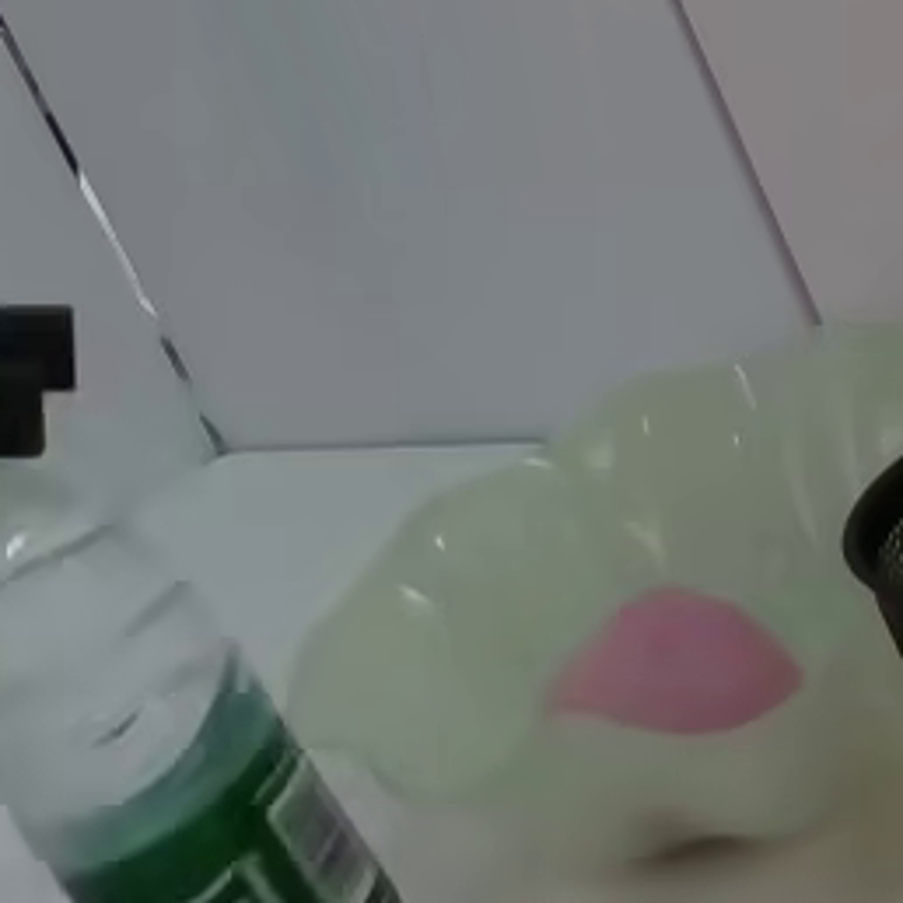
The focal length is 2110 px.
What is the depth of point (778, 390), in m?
0.615
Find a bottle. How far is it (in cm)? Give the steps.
Pixel: (148, 768)
Endpoints: (57, 873), (281, 724)
Apparent size = √((281 − 57)² + (873 − 724)²) = 269 px
True size ≈ 5.6 cm
Distance = focal length × true size ÷ apparent size = 2110 × 5.6 ÷ 269 = 43.9 cm
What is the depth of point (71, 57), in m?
0.944
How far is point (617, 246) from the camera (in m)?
0.730
